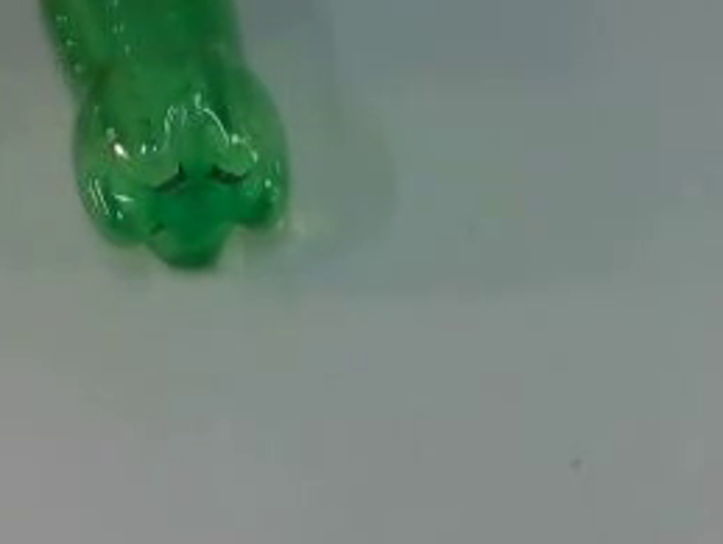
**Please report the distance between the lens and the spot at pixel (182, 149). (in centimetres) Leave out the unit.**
47.8

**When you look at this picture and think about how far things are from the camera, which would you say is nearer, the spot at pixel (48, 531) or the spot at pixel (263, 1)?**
spot at pixel (48, 531)

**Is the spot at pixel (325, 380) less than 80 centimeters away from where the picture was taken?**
Yep.

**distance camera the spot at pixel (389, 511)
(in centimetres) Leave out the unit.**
45.0

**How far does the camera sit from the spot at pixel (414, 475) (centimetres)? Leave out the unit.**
45.7

